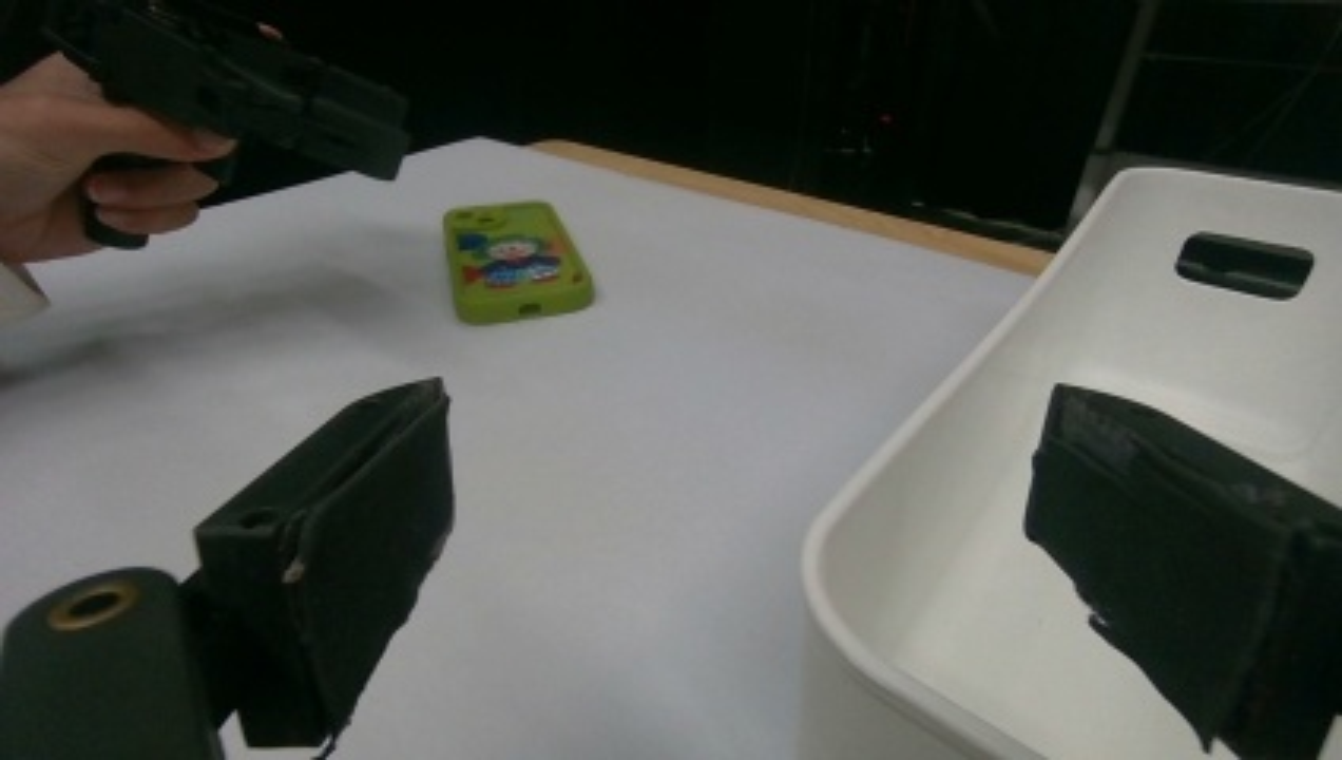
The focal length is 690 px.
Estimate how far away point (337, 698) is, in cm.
6.6
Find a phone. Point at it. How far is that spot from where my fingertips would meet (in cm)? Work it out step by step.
Where the fingertips would meet: at (724, 418), depth ~ 11.2 cm
Phone: at (520, 273), depth ~ 39.1 cm
Ahead = object depth - fingertip depth = 39.1 - 11.2 = 27.9 cm
Right of the fingertips ~ -9.3 cm
Down from the fingertips ~ -6.6 cm
Distance = sqrt(ahead**2 + right**2 + down**2) = sqrt(27.9**2 + (-9.3)**2 + (-6.6)**2) = 30.1 cm
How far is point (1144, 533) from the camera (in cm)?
7.7
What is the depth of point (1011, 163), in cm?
198.0
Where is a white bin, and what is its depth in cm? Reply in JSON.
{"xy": [963, 669], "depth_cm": 19.1}
